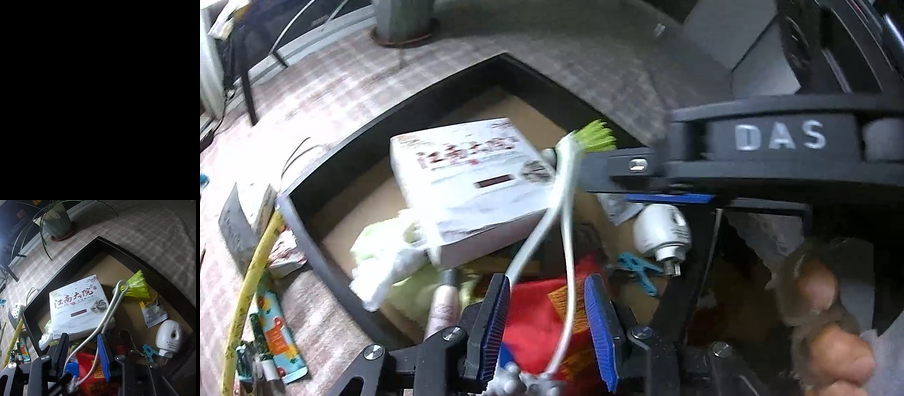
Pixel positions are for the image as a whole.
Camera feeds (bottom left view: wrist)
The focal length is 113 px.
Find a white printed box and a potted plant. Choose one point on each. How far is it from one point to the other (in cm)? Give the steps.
White printed box: at (79, 306), depth ≈ 22.7 cm
Potted plant: at (57, 225), depth ≈ 34.5 cm
Difference in the image plane ≈ 32.4 cm
Depth difference = 34.5 - 22.7 = 11.8 cm
Straight-line distance = sqrt(difference in the image plane^2 + depth difference^2) = sqrt(32.4^2 + 11.8^2) = 34.5 cm
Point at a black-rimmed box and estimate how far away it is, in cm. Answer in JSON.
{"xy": [126, 259], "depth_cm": 24.4}
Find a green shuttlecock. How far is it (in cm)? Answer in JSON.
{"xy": [137, 285], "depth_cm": 20.0}
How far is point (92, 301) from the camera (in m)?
0.223
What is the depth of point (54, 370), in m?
0.064
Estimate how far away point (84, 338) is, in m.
0.219
